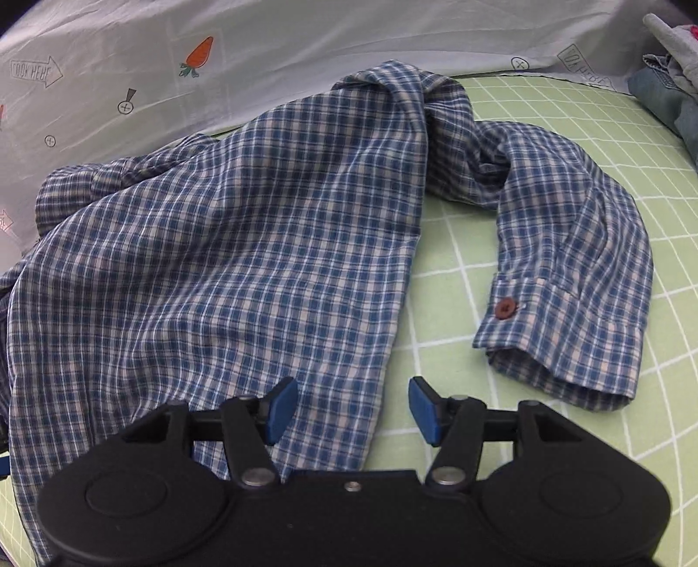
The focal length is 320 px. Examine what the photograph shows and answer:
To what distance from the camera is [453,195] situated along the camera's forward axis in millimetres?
216

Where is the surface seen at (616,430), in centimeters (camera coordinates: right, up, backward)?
(13.8, -6.8, -12.2)

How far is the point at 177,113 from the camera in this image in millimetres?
377

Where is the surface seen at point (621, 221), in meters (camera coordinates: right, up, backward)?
(0.174, 0.053, -0.157)

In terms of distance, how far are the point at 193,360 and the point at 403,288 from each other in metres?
0.12

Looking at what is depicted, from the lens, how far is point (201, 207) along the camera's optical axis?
18.0 cm

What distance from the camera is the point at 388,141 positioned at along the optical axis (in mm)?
185

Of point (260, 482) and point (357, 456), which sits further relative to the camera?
point (357, 456)

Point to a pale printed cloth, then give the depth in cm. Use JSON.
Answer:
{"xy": [305, 39], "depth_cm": 32.9}

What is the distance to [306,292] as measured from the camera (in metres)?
0.17

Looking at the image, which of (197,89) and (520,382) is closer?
(520,382)

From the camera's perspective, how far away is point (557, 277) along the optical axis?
149 millimetres

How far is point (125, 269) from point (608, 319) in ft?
0.94

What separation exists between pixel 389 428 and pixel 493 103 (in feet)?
1.19

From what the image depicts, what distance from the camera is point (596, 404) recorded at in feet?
0.42

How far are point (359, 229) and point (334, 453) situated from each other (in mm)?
130

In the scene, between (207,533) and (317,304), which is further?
(317,304)

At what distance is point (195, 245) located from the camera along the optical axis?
0.19 m
